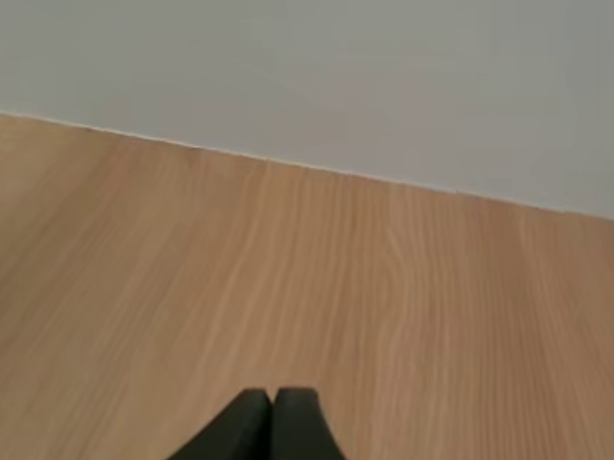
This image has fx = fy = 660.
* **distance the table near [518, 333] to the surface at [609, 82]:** 16.7 centimetres
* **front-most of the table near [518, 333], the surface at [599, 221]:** the table near [518, 333]
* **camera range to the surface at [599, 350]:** 32.9 centimetres
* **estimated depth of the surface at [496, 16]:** 37.0 centimetres
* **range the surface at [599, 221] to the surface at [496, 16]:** 15.9 centimetres
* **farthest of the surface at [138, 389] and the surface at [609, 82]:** the surface at [609, 82]
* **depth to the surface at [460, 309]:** 34.2 centimetres
